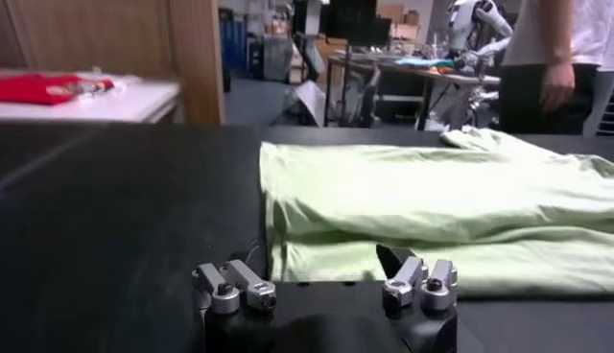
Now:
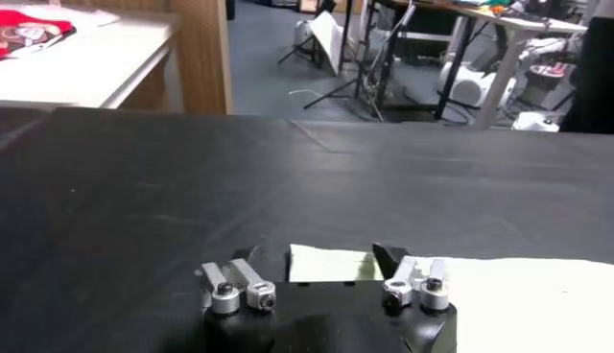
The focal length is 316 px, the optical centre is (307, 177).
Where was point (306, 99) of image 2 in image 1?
hidden
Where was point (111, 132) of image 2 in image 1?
[148, 131]
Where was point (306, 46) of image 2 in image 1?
[294, 110]
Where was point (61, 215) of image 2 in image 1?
[127, 159]
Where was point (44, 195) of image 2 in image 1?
[115, 153]
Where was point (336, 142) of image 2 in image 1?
[292, 134]
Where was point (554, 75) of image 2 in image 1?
hidden
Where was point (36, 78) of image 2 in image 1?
[93, 110]
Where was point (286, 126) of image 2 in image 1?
[260, 128]
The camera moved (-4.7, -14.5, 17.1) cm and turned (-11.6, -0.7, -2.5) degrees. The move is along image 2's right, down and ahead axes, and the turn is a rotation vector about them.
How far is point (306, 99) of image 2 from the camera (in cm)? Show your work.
Match in image 1: hidden, so can't triangulate
Estimated depth ≈ 244.2 cm
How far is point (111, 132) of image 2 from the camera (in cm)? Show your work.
Match in image 1: (148, 131)
Lens distortion: small
With the camera's turn undone = (148, 131) rotated by (11.6, 0.7, 2.5) degrees = (148, 56)
Disparity in y = 56 - 132 = -76 px
Pixels from centre = 56 - 177 = -121 px
Depth = (focal length * move down - pixels from centre * move ahead) / disparity = (316 * (-14.5) - (-121) * 17.1) / (-76) = (-4582 - (-2069.1)) / (-76) = -2512.9 / (-76) = 33.1 cm
